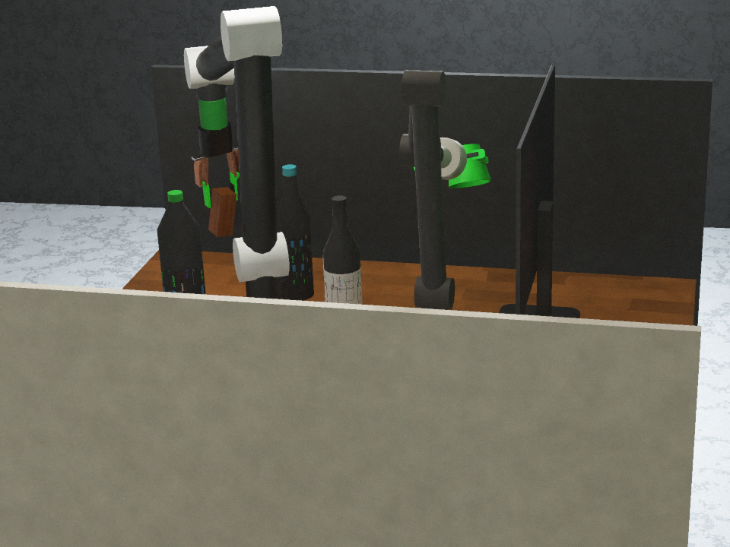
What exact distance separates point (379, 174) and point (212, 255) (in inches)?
17.60

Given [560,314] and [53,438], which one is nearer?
[53,438]

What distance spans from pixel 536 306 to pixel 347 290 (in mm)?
426

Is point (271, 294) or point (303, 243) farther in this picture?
point (303, 243)

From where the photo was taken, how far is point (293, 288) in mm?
3126

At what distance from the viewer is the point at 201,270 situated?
9.706 feet

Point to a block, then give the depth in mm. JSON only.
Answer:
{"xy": [222, 212], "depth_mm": 3332}

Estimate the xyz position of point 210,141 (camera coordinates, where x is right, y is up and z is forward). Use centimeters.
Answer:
(-35.3, 30.1, 324.0)

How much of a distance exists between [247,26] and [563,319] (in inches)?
32.10

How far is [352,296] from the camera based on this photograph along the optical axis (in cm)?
291.5

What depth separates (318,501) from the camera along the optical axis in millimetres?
2478

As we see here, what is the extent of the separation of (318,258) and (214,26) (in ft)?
9.421

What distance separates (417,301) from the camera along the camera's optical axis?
276.6 centimetres

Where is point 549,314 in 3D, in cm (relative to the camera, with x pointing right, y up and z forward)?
(37.9, -8.5, 291.7)

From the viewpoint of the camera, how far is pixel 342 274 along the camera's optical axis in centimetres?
289.0

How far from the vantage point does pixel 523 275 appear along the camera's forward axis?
8.719 ft

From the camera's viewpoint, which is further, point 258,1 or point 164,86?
point 258,1

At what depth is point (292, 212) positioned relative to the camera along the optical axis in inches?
120.66
